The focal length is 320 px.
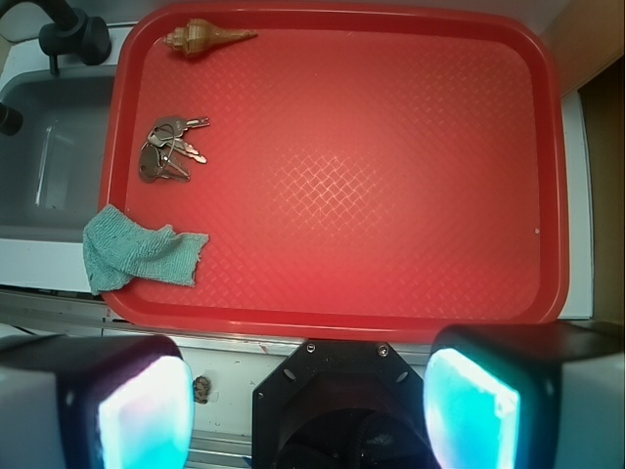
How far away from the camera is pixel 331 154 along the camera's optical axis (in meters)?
0.30

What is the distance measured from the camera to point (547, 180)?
285 mm

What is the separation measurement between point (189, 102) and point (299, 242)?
174 millimetres

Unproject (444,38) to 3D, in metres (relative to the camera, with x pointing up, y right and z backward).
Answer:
(0.199, 0.146, -0.304)

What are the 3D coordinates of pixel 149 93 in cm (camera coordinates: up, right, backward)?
(14.4, -14.7, -31.0)

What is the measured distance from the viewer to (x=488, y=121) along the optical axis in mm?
295

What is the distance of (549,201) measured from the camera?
0.926 feet

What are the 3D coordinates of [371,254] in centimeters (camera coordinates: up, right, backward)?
(-1.4, 6.6, -29.0)

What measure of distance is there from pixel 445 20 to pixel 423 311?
0.28 m

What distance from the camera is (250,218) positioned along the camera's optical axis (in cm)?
29.6

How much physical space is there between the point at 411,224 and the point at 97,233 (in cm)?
27.9

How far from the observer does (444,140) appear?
295 mm

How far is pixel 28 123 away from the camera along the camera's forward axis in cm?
34.1

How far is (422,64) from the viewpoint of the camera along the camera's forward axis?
0.30 m

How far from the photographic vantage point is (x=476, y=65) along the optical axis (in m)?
0.30

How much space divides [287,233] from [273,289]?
0.172 feet

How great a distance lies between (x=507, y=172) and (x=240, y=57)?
10.94 inches

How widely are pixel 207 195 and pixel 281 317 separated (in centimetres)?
13.0
